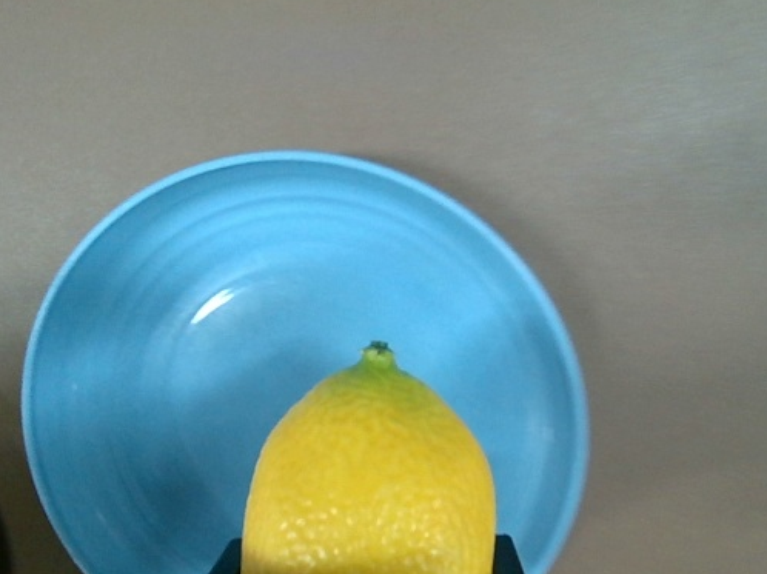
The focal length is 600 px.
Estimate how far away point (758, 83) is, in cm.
19.6
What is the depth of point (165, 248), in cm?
20.2
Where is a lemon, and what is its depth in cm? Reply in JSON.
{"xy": [370, 533], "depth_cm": 11.5}
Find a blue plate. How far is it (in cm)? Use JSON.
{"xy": [177, 356], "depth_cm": 21.8}
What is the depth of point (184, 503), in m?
0.231
